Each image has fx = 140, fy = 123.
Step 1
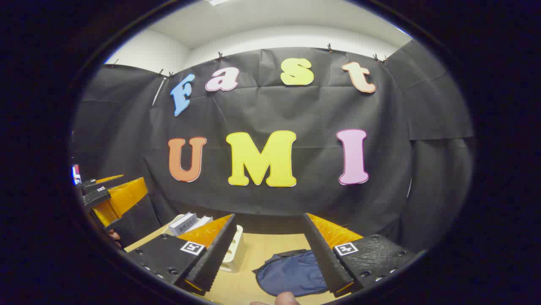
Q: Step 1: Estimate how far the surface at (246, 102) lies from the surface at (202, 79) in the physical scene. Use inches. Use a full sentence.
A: The vector from the surface at (202, 79) to the surface at (246, 102) has a length of 20.7 inches.
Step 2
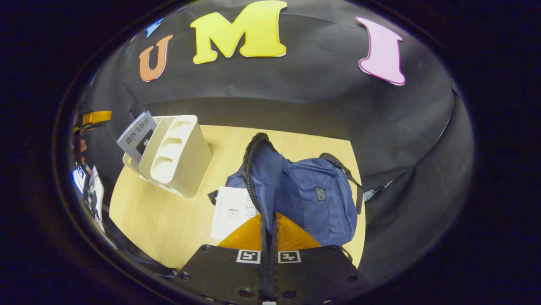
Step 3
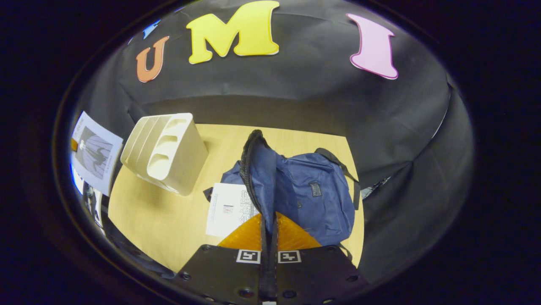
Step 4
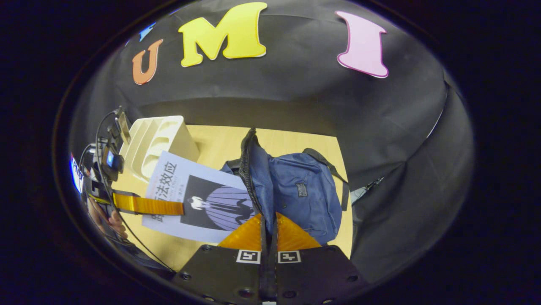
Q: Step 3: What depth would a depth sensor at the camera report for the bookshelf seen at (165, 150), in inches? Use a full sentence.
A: From the lens, the bookshelf seen at (165, 150) is about 13.2 inches away.
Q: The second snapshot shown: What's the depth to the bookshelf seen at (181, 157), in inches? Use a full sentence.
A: Seen from the camera, the bookshelf seen at (181, 157) lies at a depth of 12.5 inches.
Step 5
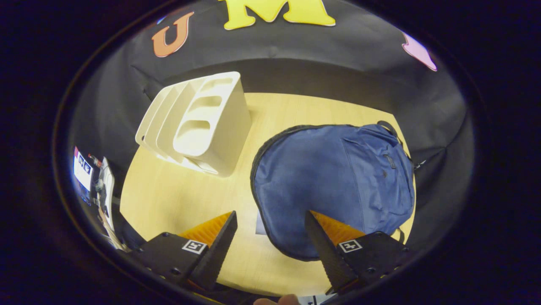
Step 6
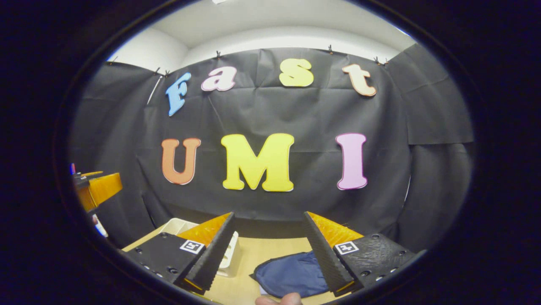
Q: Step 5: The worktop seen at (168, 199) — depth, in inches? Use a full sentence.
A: From the lens, the worktop seen at (168, 199) is about 14.7 inches away.
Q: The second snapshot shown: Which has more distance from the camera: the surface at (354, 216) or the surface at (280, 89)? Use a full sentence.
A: Measured from the camera, the farther of the surface at (280, 89) and the surface at (354, 216) is the surface at (280, 89).
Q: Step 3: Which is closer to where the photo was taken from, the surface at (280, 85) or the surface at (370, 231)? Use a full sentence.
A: Of the surface at (280, 85) and the surface at (370, 231), the shallower in depth is the surface at (280, 85).
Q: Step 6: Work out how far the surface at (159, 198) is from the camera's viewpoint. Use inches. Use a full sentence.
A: Relative to the camera, the surface at (159, 198) sits at a depth of 28.7 inches.
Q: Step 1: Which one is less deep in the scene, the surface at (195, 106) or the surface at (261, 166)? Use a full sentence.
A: Between the surface at (195, 106) and the surface at (261, 166), the one that comes first in depth is the surface at (261, 166).
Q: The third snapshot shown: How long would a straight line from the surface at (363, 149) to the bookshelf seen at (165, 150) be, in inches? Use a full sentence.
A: The surface at (363, 149) and the bookshelf seen at (165, 150) are 31.0 inches apart.
